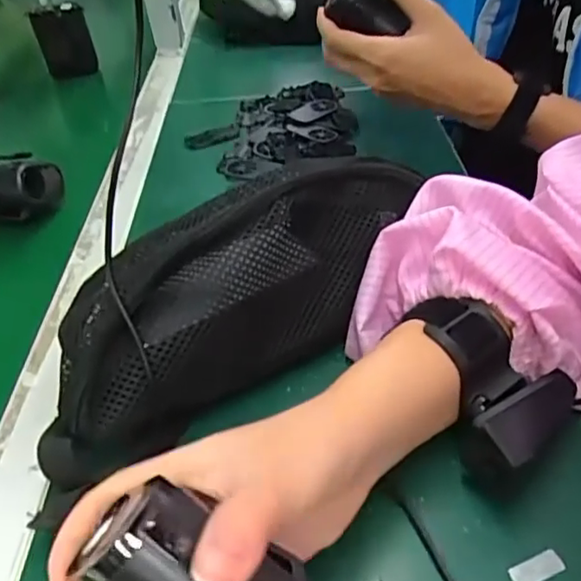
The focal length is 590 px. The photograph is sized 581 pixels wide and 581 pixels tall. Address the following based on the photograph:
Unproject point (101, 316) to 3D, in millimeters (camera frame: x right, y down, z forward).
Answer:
(-96, 13, 305)

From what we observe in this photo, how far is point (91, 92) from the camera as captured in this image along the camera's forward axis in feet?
2.63

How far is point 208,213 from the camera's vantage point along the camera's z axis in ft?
1.38

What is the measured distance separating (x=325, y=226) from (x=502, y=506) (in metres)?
0.18

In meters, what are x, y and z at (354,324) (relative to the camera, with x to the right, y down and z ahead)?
(0.038, 0.020, 0.342)

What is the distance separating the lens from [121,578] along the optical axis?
0.18m

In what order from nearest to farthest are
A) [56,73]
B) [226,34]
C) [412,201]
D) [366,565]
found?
[366,565], [412,201], [56,73], [226,34]

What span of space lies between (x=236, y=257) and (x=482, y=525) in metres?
0.18

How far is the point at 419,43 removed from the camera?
50.3 centimetres

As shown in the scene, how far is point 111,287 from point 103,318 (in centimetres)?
1.6

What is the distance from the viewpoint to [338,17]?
1.673ft

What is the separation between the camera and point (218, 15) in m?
0.85

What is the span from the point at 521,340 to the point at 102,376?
0.21 metres

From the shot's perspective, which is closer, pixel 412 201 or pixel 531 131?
pixel 412 201

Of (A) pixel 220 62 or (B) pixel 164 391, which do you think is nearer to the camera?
(B) pixel 164 391

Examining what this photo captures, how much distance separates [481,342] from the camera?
0.29 m

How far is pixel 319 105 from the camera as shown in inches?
24.41

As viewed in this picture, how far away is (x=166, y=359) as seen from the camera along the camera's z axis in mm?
309

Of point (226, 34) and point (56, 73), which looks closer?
point (56, 73)

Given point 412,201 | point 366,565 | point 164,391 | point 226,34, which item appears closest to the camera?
point 366,565

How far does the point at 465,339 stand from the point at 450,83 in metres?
0.31

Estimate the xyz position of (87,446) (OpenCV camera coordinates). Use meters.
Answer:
(-0.103, 0.079, 0.305)

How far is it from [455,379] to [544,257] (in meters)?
0.09
